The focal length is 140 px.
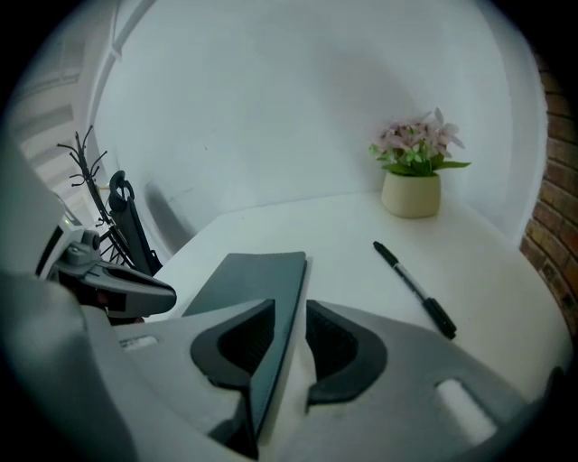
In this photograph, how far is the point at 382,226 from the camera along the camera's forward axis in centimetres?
22.4

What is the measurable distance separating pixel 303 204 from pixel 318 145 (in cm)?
17.2

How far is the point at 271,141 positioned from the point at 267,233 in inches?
10.77

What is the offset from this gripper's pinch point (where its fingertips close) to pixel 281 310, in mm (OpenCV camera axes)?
(-2, 36, 30)

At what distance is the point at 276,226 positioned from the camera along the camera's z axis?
12.60 inches

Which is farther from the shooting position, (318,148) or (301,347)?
(318,148)

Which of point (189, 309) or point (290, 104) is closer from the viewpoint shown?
point (189, 309)

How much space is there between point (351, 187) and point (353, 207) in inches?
3.87

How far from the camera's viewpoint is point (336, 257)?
19.4 cm

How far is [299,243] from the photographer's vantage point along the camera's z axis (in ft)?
0.81

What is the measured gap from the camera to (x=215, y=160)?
0.43m

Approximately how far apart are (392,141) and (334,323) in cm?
30.8

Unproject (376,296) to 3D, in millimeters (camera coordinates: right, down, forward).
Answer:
(95, 73, 127)

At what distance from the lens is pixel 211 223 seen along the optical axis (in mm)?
481

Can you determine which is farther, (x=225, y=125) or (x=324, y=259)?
(x=225, y=125)

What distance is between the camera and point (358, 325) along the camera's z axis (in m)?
0.06

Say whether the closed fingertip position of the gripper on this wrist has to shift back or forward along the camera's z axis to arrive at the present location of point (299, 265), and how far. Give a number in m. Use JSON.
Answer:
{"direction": "forward", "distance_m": 0.076}

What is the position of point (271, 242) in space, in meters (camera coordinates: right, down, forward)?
(-0.037, 0.024, 0.271)

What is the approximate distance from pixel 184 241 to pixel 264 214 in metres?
0.73

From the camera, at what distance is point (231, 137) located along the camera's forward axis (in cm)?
37.2

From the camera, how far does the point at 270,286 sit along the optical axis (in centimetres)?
16.5

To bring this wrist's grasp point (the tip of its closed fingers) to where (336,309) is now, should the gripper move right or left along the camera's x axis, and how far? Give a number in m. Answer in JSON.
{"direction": "right", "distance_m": 0.041}

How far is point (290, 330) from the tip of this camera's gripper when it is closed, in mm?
52

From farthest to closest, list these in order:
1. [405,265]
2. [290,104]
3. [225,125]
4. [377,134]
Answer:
1. [225,125]
2. [290,104]
3. [377,134]
4. [405,265]

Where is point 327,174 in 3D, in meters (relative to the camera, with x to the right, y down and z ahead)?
(0.109, -0.162, 0.372)

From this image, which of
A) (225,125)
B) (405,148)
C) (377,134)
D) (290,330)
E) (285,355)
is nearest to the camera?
(285,355)

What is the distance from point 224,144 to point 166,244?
1.03m
